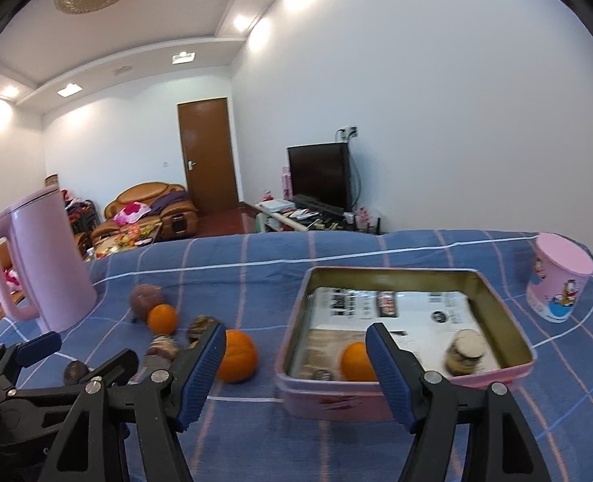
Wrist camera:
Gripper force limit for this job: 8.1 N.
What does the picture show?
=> Two black robot grippers reach over a table with a blue plaid cloth, where fruit and other small items sit beside a pink bin, with a living room behind.
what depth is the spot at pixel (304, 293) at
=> 0.8 feet
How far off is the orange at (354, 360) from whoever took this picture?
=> 0.6 feet
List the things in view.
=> Oranges, a pink bin, a pink pitcher, a pink cup, small round dark items, a plaid cloth, robot grippers, a TV, a brown sofa and a door.
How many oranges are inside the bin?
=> One
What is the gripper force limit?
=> 8.1 N
